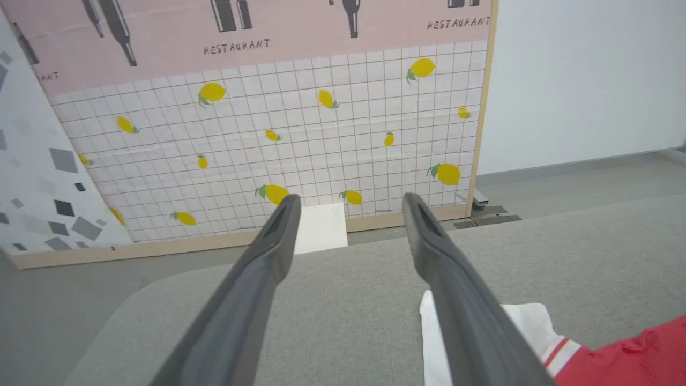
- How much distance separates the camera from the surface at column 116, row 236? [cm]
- 90.3 centimetres
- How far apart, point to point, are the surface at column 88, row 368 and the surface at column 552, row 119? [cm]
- 141.9 centimetres
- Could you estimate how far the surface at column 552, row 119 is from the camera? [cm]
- 100.1 centimetres
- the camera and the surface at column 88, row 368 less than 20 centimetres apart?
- nope
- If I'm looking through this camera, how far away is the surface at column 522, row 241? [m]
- 0.378 metres
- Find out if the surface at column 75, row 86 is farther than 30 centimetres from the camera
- yep
